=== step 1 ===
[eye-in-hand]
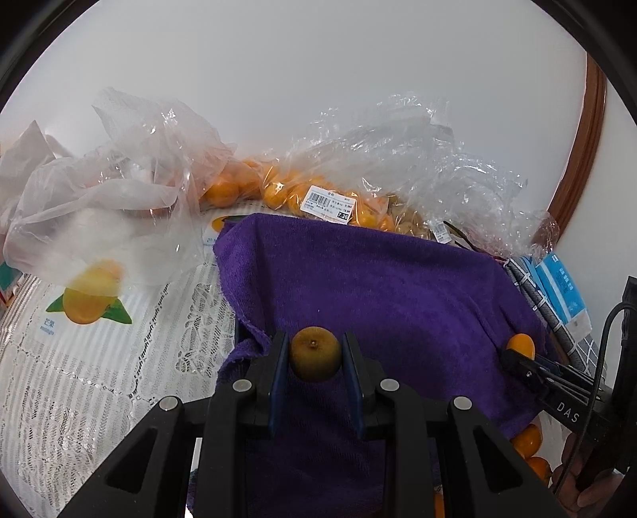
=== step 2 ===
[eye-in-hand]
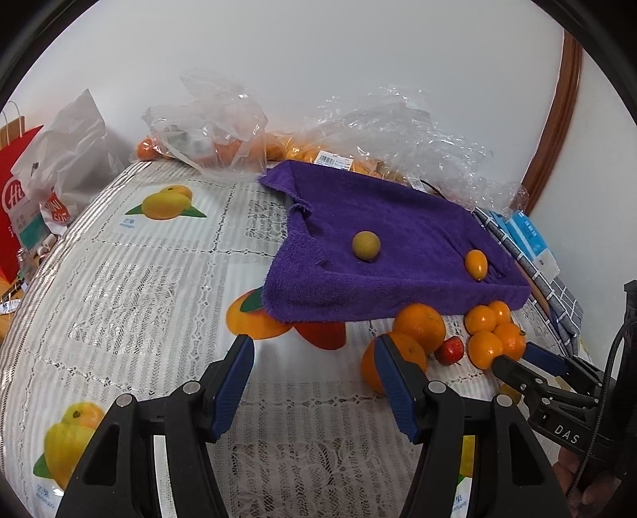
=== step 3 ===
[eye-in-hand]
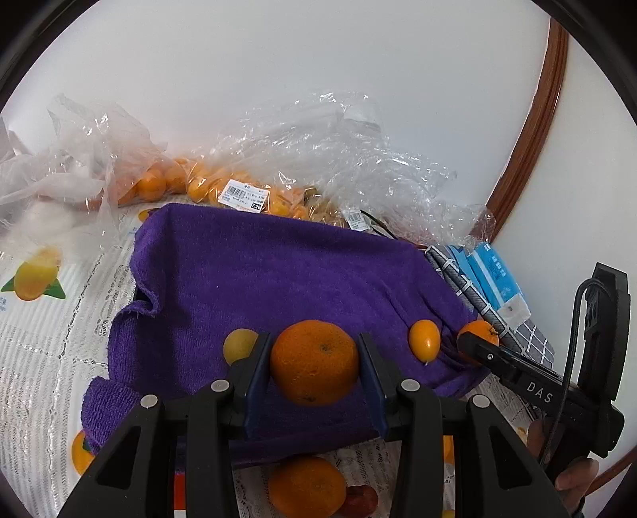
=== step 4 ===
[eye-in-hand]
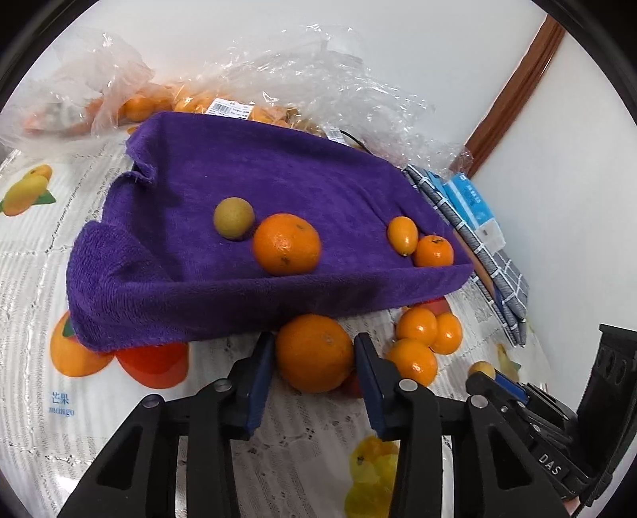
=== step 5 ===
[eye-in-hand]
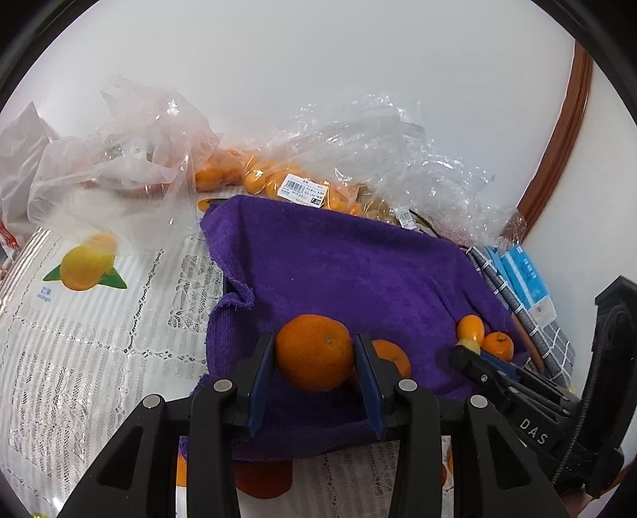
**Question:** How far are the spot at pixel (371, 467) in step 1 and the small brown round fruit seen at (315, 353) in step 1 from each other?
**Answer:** 7.9 centimeters

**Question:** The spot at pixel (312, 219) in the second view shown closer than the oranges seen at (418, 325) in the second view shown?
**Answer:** no

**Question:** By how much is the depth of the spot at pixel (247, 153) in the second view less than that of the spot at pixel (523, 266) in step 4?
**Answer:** 24.8 centimeters

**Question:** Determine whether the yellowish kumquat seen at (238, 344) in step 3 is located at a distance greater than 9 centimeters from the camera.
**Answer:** yes

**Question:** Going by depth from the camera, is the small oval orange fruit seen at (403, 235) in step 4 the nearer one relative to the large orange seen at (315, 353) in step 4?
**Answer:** no

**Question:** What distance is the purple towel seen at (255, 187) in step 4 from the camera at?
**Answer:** 19.9 centimeters

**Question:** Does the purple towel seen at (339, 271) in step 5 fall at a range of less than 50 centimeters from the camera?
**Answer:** yes

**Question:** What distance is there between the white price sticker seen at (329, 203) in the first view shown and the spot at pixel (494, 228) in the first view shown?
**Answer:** 32.6 centimeters

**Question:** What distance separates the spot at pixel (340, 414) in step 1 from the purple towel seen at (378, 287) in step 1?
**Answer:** 12.5 centimeters

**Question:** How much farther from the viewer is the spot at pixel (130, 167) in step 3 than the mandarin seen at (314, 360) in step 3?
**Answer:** 9.0 centimeters

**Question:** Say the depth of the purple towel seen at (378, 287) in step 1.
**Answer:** 21.9 centimeters

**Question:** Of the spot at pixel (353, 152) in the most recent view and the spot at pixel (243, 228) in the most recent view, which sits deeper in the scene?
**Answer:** the spot at pixel (353, 152) in the most recent view

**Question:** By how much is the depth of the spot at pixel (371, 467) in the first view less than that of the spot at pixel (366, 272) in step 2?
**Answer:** 10.9 centimeters

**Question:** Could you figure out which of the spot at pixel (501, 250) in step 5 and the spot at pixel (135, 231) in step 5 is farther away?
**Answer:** the spot at pixel (501, 250) in step 5

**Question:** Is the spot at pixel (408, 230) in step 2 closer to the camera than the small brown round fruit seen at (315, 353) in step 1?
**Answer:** no

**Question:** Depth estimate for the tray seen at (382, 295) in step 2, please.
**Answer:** 16.3 centimeters

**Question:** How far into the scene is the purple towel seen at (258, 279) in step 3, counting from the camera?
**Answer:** 21.5 centimeters

